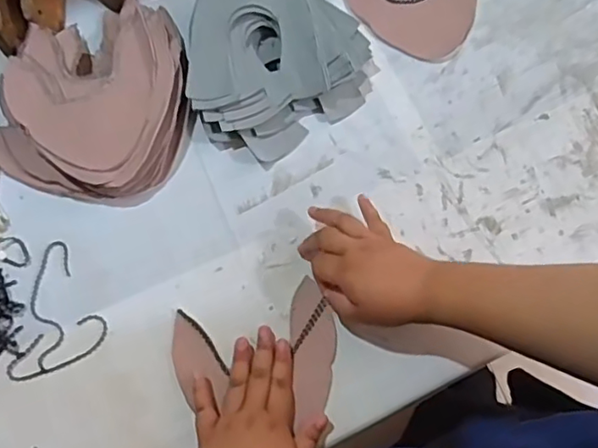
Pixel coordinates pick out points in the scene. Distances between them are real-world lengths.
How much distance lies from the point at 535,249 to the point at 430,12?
1.035ft

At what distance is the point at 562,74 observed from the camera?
0.67m

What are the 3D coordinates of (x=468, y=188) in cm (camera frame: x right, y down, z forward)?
(19.1, -4.1, 64.7)

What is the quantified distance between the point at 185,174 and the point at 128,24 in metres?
0.19

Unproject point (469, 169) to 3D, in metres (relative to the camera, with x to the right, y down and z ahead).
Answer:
(0.193, -0.062, 0.652)

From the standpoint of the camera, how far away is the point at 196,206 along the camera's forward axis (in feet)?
2.16

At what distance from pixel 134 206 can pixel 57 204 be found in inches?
3.46

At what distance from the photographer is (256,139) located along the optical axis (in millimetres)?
662

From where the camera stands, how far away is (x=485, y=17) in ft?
2.30

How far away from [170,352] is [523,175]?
423 mm

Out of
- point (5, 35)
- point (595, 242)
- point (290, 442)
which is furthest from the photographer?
point (5, 35)

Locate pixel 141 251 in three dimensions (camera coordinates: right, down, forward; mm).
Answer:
(-169, 28, 650)

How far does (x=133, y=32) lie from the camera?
0.67 m

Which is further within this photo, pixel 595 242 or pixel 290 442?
pixel 595 242

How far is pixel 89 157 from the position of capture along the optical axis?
2.078ft

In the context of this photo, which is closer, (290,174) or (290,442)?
(290,442)

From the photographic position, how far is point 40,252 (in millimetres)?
658

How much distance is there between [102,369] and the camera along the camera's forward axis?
0.61 metres

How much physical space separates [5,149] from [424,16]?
1.699ft

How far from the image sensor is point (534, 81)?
0.67 meters

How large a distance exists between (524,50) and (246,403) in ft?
1.67

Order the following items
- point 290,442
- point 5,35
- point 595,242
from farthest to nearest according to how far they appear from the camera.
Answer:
point 5,35, point 595,242, point 290,442

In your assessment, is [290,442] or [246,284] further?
[246,284]
